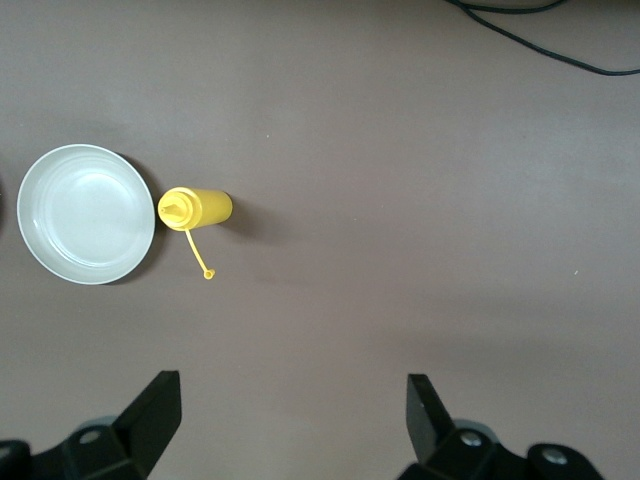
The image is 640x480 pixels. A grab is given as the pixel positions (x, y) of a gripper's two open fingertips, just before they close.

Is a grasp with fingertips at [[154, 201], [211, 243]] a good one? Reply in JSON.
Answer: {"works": true}

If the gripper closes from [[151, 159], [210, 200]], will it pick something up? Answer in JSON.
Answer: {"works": false, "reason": "slips"}

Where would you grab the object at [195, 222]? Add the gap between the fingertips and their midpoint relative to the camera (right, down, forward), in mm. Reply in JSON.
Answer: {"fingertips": [[185, 178], [196, 247]], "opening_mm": 83, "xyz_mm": [-156, -33, 458]}

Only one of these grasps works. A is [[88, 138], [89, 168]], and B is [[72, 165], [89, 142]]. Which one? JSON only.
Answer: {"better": "A", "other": "slips"}

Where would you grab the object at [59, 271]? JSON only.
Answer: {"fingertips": [[78, 138], [83, 169]]}

